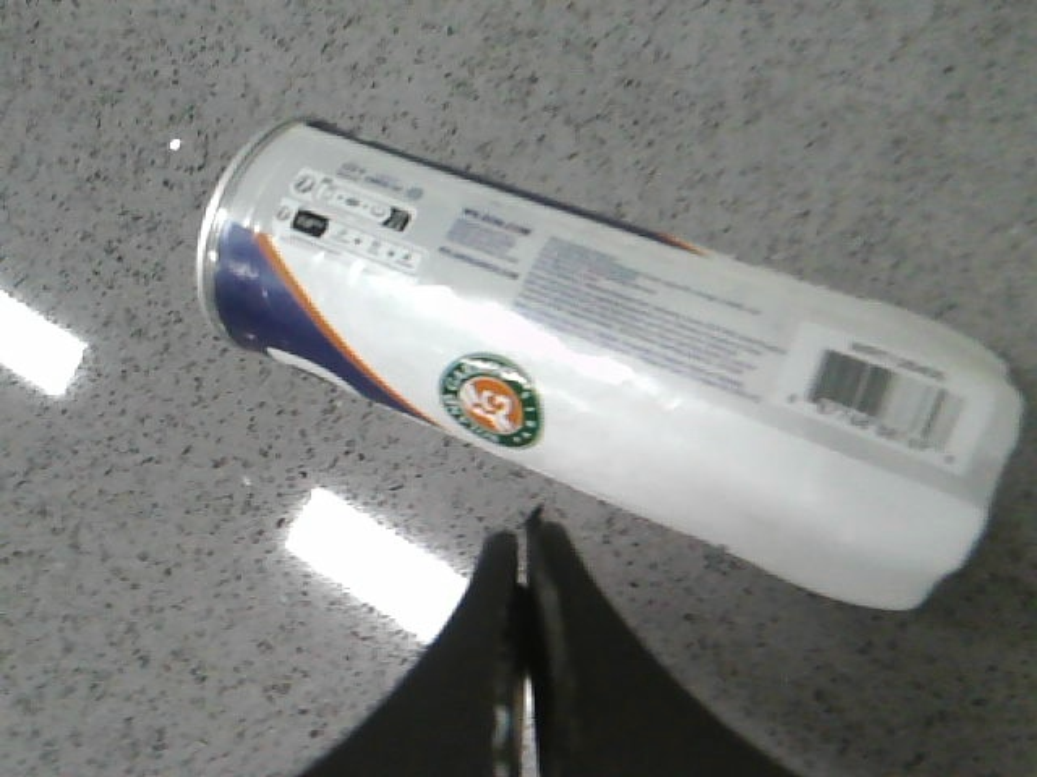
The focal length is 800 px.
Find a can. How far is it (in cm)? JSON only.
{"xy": [822, 433], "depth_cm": 17.7}
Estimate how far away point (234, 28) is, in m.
0.32
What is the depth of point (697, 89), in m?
0.28
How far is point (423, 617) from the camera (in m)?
0.26
